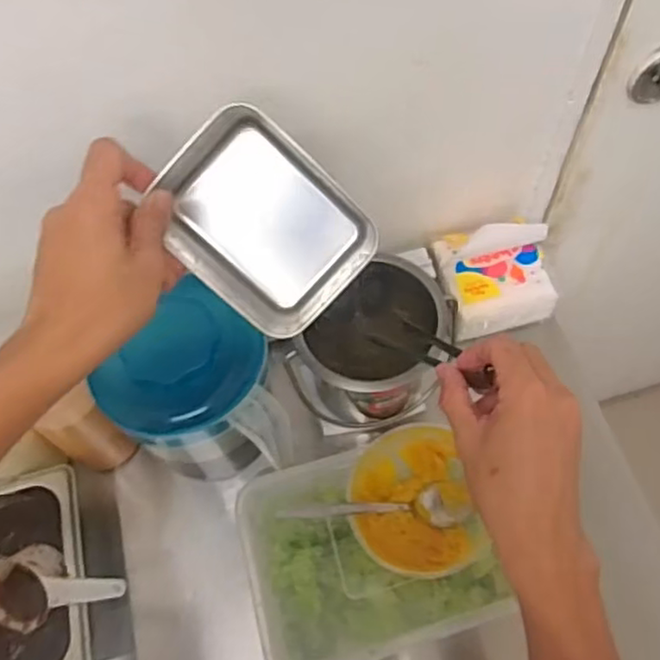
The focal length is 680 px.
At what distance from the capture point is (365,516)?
1.745ft

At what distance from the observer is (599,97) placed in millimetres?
596

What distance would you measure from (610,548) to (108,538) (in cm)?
132.8

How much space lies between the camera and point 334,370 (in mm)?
574

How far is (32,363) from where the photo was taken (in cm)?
35.1

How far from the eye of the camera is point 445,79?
1.711 ft

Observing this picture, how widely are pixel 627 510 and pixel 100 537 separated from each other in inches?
53.75

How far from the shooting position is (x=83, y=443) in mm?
597

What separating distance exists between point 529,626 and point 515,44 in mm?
419

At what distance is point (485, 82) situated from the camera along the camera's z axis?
54.6 cm

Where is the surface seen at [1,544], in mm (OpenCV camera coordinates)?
(-262, 172, 574)

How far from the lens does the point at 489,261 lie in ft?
2.178

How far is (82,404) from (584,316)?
1194 mm

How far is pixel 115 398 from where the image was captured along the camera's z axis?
1.670ft

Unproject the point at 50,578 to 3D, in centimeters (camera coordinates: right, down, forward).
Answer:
(-20.8, 18.7, 53.6)

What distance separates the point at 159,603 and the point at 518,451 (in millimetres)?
694

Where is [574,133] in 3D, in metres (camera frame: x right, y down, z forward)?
(0.239, -0.191, 0.637)
